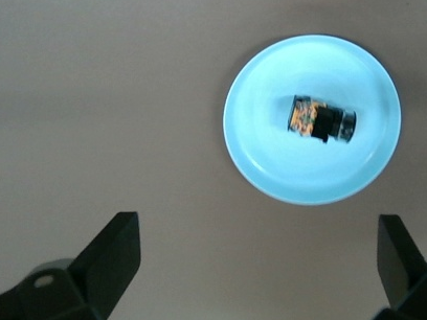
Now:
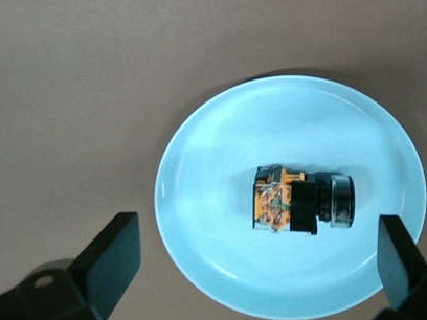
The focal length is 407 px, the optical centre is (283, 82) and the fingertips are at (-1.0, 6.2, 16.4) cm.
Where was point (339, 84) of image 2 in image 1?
[361, 48]
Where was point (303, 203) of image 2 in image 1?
[323, 120]
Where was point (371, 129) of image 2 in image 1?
[372, 84]
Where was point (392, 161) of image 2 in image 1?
[381, 108]
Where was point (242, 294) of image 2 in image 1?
[267, 181]
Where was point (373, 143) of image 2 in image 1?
[371, 94]
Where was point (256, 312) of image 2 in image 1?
[277, 195]
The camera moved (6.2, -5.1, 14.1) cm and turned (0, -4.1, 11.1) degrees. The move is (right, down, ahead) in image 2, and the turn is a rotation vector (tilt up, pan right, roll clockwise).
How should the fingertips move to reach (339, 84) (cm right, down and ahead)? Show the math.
In image 1: (361, 48)
Lens distortion: small
Without the rotation = (361, 48) rotated by (0, 4.1, -11.1) degrees = (383, 30)
Shift in y = 30 - 84 = -54 px
Pixels from centre = 30 - 82 = -52 px
Depth = (focal length · move down - pixels from centre · move ahead) / shift = (407 · (-5.1) - (-52) · 14.1) / (-54) = (-2075.7 - (-733.2)) / (-54) = -1342.5 / (-54) = 24.9 cm
Right of the camera = (x - centre x) · depth / focal length = (339 - 283) · 24.9 / 407 = 3.4 cm
Down from the camera = (y - centre y) · depth / focal length = (84 - 82) · 24.9 / 407 = 0.1 cm
Offset = (right, down, depth) - fingertips = (3.4, 0.1, 24.9) - (-1.0, 6.2, 16.4) = (4.4, -6.1, 8.5) cm
If I closed now, would that point be between the fingertips? no
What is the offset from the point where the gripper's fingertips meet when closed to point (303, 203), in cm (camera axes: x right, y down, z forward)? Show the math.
In image 1: (323, 120)
Lens distortion: small
Without the rotation = (323, 120) rotated by (0, 4.1, -11.1) degrees = (359, 109)
Shift in y = 109 - 203 = -94 px
Pixels from centre = 109 - 82 = 27 px
Depth = (focal length · move down - pixels from centre · move ahead) / shift = (407 · (-5.1) - 27 · 14.1) / (-94) = (-2075.7 - 380.7) / (-94) = -2456.4 / (-94) = 26.1 cm
Right of the camera = (x - centre x) · depth / focal length = (303 - 283) · 26.1 / 407 = 1.3 cm
Down from the camera = (y - centre y) · depth / focal length = (203 - 82) · 26.1 / 407 = 7.8 cm
Offset = (right, down, depth) - fingertips = (1.3, 7.8, 26.1) - (-1.0, 6.2, 16.4) = (2.3, 1.6, 9.7) cm
If I closed now, would that point be between the fingertips? no
